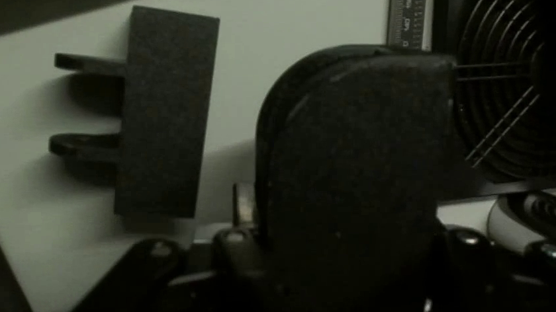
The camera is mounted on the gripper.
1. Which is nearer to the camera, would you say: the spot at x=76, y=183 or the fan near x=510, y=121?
the spot at x=76, y=183
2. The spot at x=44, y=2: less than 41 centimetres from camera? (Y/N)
Y
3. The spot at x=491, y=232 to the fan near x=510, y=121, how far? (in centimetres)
6.2 centimetres
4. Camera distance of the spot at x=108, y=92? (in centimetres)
20.2 centimetres
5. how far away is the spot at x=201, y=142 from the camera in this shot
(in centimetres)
18.1 centimetres
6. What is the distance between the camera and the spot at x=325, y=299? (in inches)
5.3 inches
